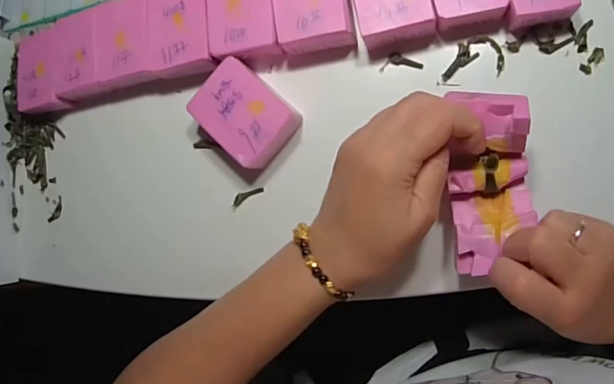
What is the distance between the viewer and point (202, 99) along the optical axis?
0.330 metres

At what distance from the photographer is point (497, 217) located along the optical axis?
281 mm

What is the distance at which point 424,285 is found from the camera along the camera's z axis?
32.9 centimetres

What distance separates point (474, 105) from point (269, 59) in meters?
0.165

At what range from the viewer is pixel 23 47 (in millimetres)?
381

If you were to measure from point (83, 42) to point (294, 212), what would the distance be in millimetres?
232

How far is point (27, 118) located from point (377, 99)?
1.119ft

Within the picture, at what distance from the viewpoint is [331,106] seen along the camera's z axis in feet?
1.110

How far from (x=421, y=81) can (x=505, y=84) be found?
2.43 inches

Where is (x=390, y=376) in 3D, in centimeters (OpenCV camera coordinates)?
(7.6, 18.1, 42.3)

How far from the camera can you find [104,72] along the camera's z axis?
353 millimetres

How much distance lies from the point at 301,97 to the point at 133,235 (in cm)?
18.6

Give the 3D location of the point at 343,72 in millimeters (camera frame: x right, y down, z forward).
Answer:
(27, -88, 336)

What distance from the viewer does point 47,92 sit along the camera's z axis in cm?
37.0

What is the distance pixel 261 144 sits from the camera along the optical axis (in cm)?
32.1

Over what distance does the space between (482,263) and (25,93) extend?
407 millimetres

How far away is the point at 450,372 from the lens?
340 millimetres

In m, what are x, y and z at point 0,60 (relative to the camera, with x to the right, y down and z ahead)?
(-0.324, -0.118, 0.400)
